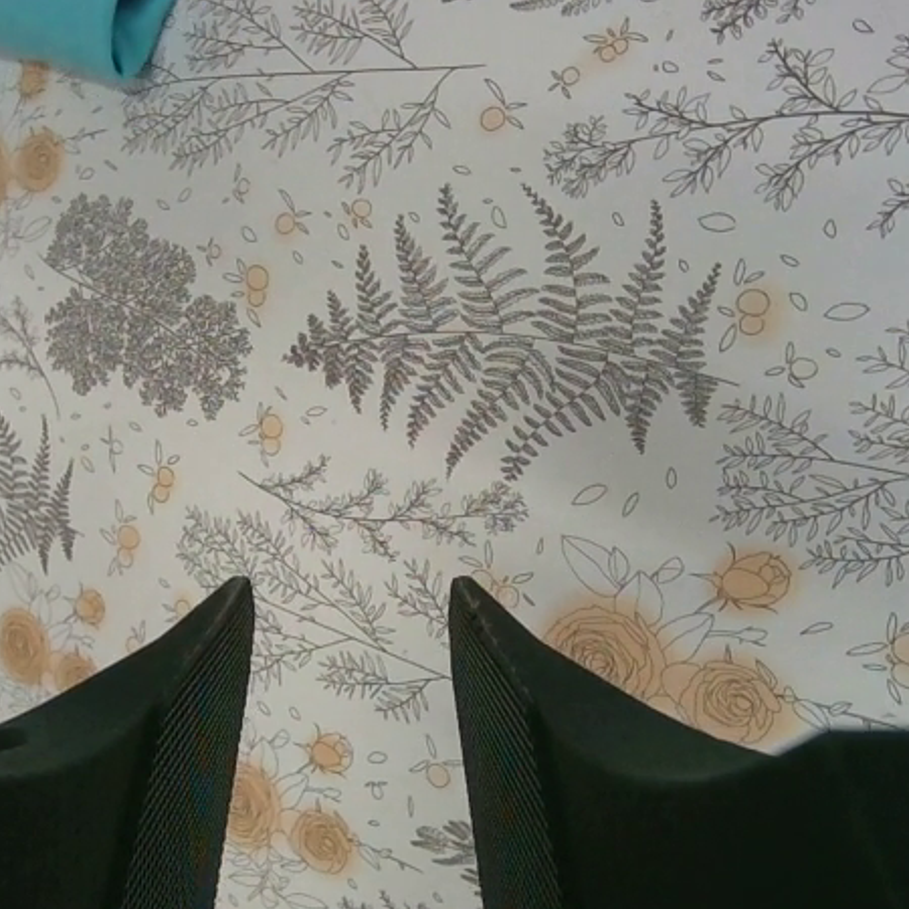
Question: Left/right offset of the teal fabric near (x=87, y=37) with respect to the end effector (millimetres)? A rough figure will do.
Answer: left: 110

Question: how far ahead of the gripper tips is the teal fabric along its axis
Report lengths in millimetres. A rough figure will do. Just the number.
Answer: 269

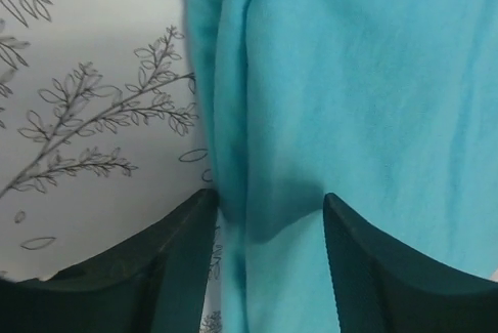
Question: Left/right offset of the teal fabric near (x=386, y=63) with respect to the end effector (millimetres)? A rough figure will do.
Answer: right: 43

Question: how far ahead of the gripper tips is the teal fabric along its axis
Report lengths in millimetres. A rough figure will do. Just the number.
Answer: 35

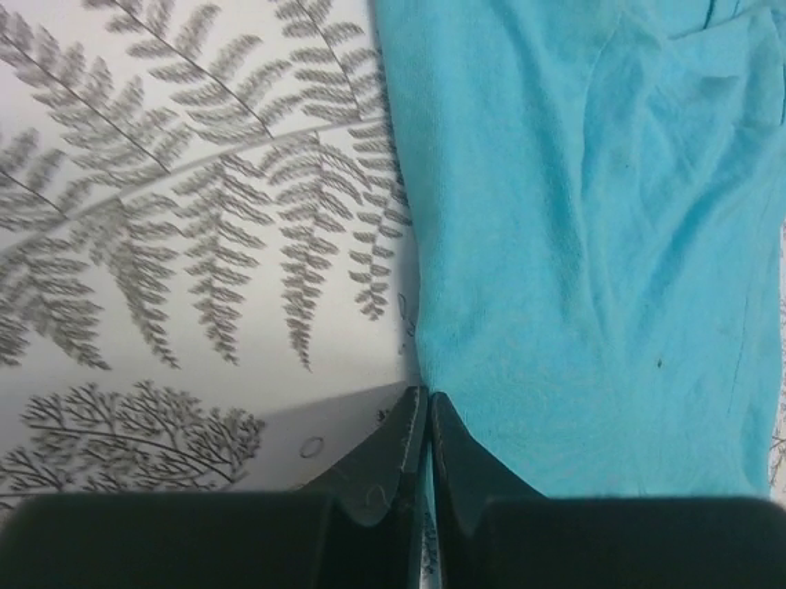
Question: Left/right offset of the teal fabric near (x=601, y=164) with respect to the end effector (millimetres)? A rough figure will do.
Answer: right: 60

Question: how far ahead of the gripper tips is the teal fabric along its axis
Report lengths in millimetres. A rough figure will do. Just the number.
Answer: 83

